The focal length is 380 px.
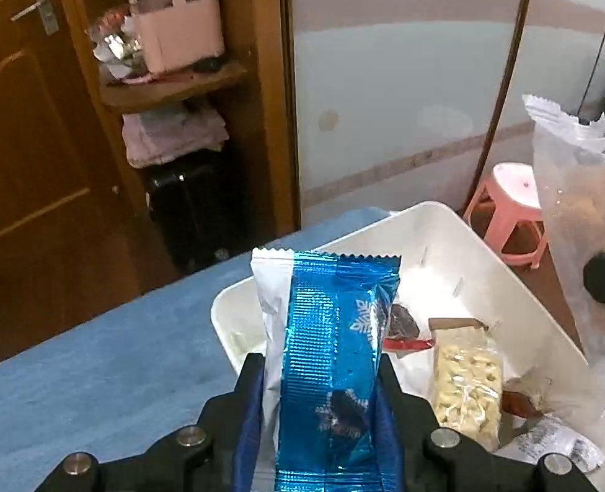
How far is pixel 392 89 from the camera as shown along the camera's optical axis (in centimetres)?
85.2

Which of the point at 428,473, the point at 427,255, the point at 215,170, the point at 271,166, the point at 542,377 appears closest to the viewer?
the point at 428,473

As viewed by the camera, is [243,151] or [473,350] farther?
[243,151]

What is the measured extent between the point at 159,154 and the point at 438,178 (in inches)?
34.01

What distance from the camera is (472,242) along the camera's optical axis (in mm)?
334

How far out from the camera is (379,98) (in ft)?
2.793

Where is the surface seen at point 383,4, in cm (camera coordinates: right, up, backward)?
(16.4, 50.6, -66.9)

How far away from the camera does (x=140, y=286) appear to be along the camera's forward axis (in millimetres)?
1243

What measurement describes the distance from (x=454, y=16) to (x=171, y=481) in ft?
3.306

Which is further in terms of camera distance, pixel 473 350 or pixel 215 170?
pixel 215 170

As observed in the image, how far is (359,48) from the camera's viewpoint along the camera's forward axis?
2.387 feet

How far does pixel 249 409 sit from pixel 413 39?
896 millimetres

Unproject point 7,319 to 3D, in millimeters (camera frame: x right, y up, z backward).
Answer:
(-1160, -264, -1147)

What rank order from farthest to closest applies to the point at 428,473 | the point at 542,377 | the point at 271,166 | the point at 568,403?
the point at 271,166 > the point at 542,377 > the point at 568,403 > the point at 428,473

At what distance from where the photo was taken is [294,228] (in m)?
0.996

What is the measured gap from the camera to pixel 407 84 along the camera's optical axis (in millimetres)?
858

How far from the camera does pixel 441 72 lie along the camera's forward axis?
0.876 meters

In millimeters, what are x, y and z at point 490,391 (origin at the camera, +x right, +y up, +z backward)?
(151, -115, -264)

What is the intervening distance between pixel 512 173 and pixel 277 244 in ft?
3.377

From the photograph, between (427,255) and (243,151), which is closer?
(427,255)

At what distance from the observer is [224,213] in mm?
1146

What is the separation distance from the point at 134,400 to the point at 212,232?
88.5 cm

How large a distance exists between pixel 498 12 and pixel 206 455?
3.747ft
